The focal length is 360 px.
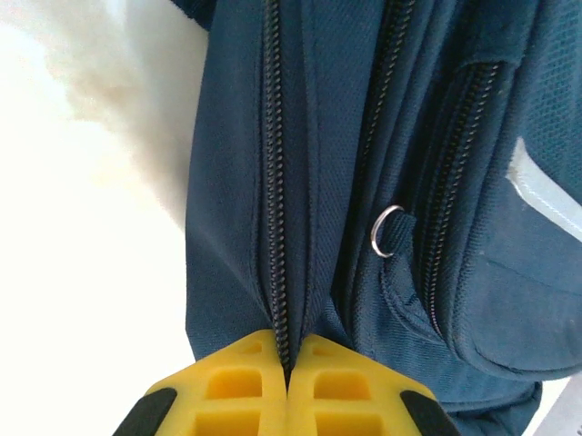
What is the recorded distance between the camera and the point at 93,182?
154mm

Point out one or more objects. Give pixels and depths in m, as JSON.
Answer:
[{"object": "zipper", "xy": [275, 181], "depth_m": 0.076}]

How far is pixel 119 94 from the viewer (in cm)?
15.1

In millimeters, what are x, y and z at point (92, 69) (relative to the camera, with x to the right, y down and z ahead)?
(-78, -61, 143)

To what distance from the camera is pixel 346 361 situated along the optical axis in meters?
0.074

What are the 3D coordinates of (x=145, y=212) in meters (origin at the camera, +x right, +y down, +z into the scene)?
(-0.067, -0.004, 0.170)

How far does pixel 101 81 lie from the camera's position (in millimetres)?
146

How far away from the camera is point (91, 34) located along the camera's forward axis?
0.140 meters

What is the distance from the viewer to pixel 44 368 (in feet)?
0.539

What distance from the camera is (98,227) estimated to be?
16.1 cm

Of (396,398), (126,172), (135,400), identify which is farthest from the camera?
(135,400)

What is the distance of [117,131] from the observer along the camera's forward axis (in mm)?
154

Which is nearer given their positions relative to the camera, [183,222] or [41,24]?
[41,24]

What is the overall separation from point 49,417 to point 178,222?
113 mm

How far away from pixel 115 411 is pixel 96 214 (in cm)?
11.0

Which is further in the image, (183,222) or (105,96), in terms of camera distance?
(183,222)

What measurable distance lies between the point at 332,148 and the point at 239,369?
0.049m

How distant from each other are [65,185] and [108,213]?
21 millimetres
